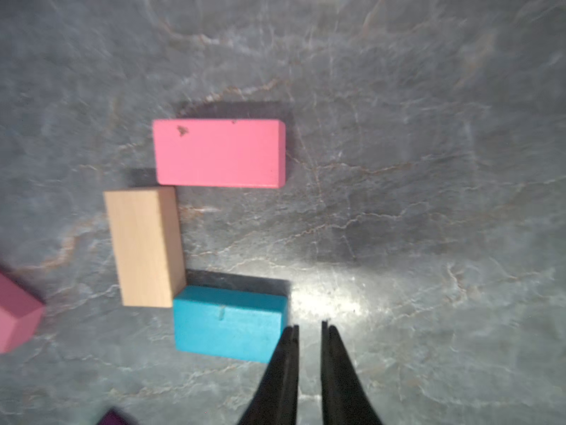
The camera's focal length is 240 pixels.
Tell me the distance from the viewpoint to the grey table at (480, 183). [metres]

0.106m.

what depth is the tan brick at (144, 246) at
[metres]

0.131m.

Work out how far the pink brick at (220, 152) is from the teal brick at (229, 323). [metres]

0.082m.

I'm checking: the teal brick at (229, 323) further than 0.09m from the camera?

Yep.

From where this photo was taken, how far away is the pink brick at (220, 152), in metres?

0.113m.

How much distance separates the camera from the spot at pixel (487, 303), in metres?

0.115m.

